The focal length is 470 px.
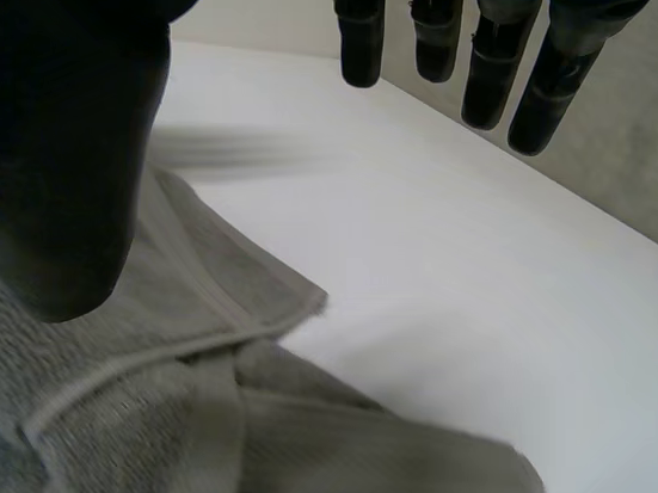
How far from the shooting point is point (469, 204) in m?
0.568

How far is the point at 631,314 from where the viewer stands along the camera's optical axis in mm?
474

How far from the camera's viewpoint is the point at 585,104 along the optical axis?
666mm

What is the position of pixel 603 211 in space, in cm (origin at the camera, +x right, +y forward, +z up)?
(39.8, 66.6, 5.0)

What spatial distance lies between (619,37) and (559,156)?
6.83 inches

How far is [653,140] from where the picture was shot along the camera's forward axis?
0.609 meters

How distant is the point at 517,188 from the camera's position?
0.651 meters

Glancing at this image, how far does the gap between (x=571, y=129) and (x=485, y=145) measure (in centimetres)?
13.1

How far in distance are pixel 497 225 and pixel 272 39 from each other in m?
0.562

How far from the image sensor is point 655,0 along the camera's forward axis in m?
0.585

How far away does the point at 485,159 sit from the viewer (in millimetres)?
711

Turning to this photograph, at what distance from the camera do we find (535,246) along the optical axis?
530 millimetres

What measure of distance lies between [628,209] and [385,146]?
35.5 centimetres

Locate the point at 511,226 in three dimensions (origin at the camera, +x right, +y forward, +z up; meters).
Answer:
(0.218, 0.554, 0.024)

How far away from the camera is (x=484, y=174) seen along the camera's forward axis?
659 millimetres

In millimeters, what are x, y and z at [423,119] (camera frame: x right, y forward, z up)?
(157, 782, 211)

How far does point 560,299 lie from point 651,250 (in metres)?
0.237
